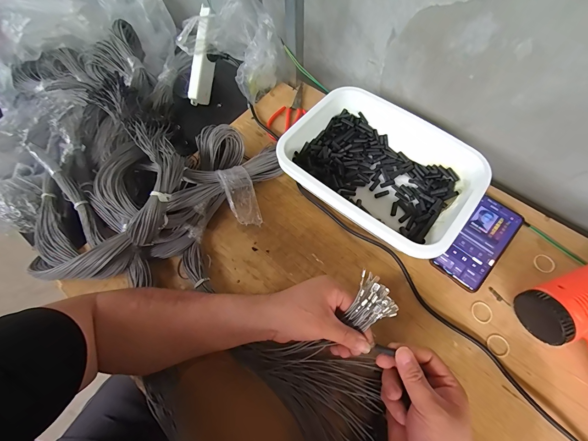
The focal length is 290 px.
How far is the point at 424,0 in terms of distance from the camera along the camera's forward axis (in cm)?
44.3

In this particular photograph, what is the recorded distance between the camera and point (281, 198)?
521 millimetres

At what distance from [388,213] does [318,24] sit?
16.52 inches

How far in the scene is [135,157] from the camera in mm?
487

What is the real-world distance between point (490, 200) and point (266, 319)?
41.9 centimetres

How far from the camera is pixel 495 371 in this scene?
38.7 cm

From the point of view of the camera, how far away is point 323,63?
25.93 inches

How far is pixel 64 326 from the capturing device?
0.390m

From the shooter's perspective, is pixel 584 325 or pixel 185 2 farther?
pixel 185 2

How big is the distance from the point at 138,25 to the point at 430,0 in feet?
2.241

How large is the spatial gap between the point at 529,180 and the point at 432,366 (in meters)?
0.409

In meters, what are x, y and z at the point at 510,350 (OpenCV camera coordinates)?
(0.296, 0.178, 0.396)

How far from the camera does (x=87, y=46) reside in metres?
0.703

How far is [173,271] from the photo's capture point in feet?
1.544

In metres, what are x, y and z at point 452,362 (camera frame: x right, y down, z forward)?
(0.218, 0.196, 0.399)

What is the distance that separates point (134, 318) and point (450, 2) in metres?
0.614

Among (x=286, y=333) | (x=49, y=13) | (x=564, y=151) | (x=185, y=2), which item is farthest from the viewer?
(x=185, y=2)

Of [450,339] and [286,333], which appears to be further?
[450,339]

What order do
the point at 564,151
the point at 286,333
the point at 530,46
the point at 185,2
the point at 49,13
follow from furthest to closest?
the point at 185,2 → the point at 49,13 → the point at 564,151 → the point at 530,46 → the point at 286,333

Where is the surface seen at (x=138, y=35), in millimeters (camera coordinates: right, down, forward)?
(-386, -459, 719)

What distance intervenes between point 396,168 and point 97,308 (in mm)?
494

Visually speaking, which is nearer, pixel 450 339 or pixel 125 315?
pixel 125 315

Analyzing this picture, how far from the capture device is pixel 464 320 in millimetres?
418
